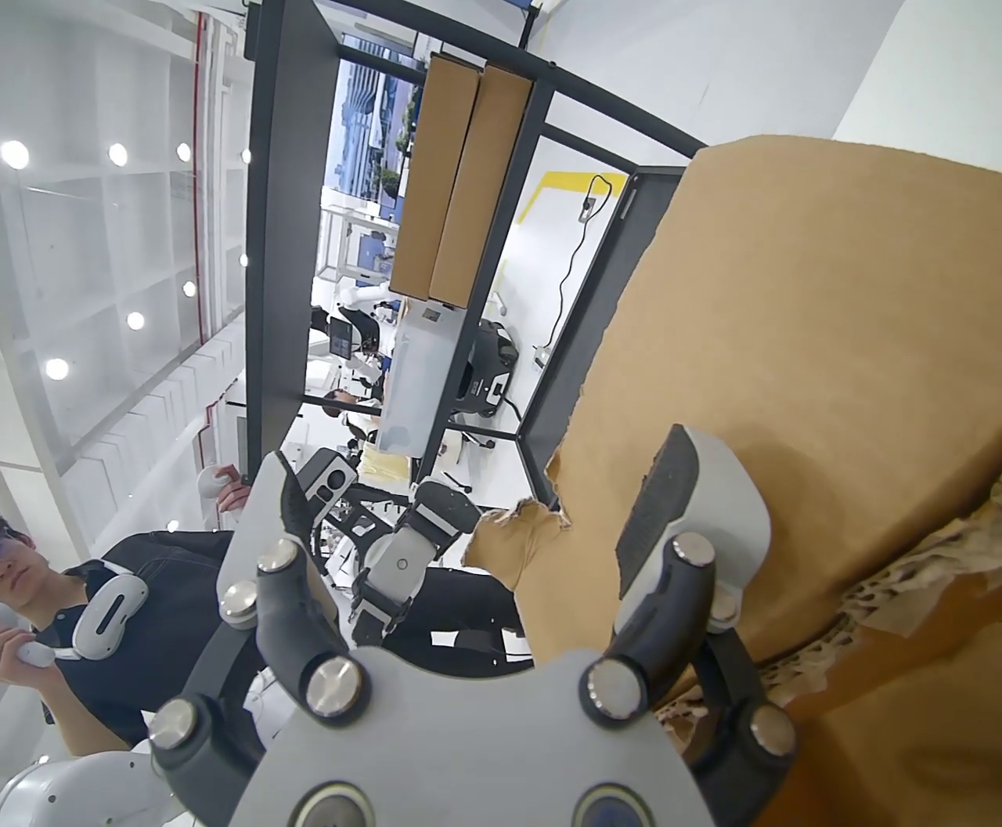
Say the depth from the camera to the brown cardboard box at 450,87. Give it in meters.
It's roughly 0.428 meters from the lens.

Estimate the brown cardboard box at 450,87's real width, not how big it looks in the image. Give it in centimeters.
Approximately 5.7 centimeters.

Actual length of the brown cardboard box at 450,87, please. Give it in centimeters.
My estimate is 28.9 centimeters.

